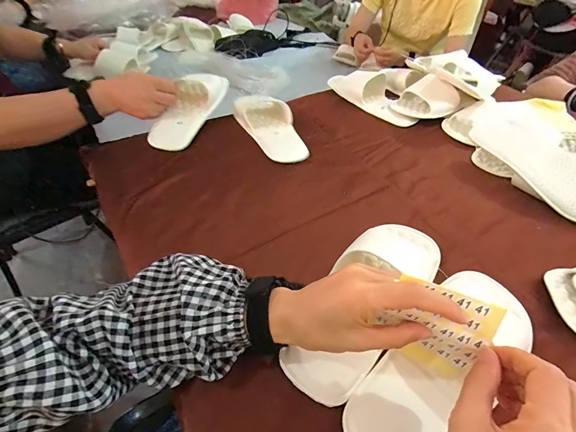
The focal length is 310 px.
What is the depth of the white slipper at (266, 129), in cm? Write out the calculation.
Opposite edges: (246, 96), (302, 161)
Real size parallel to the image plane ≈ 16.9 cm
Size in the image = √((302 - 246)² + (161 - 96)²) = 86 px
Depth = focal length · real size / size in the image = 310 · 16.9 / 86 = 60.9 cm
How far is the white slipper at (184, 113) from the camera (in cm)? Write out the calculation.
Opposite edges: (212, 74), (157, 149)
Real size parallel to the image plane ≈ 18.2 cm
Size in the image = √((212 - 157)² + (149 - 74)²) = 93 px
Depth = focal length · real size / size in the image = 310 · 18.2 / 93 = 60.7 cm
